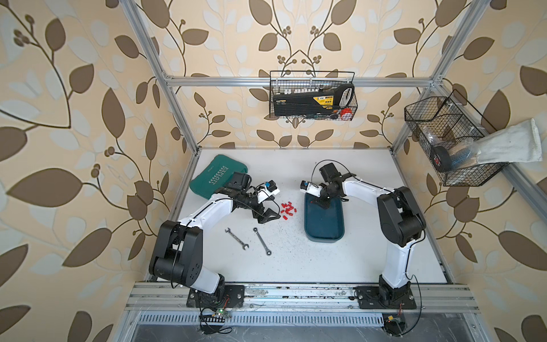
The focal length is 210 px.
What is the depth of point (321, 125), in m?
1.139
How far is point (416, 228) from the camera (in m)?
0.530
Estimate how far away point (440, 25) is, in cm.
78.2
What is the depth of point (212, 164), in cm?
109.5
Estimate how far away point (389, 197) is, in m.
0.540
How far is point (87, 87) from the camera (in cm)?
59.7
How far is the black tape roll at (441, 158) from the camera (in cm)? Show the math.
Edge pixels: (435, 146), (447, 170)
Real size: about 8.5 cm
Apparent size = sqrt((447 - 435)^2 + (170 - 146)^2) = 27 px
Distance from the camera = focal length * real size / apparent size = 210 * 8.5 / 27 = 66.1 cm
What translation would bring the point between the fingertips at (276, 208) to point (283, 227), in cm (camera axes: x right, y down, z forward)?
3.0, 10.3, 8.3
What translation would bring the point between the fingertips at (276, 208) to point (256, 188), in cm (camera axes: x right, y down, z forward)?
-7.0, -8.8, -8.8
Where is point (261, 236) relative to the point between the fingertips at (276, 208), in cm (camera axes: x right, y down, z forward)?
-6.5, 13.1, 5.8
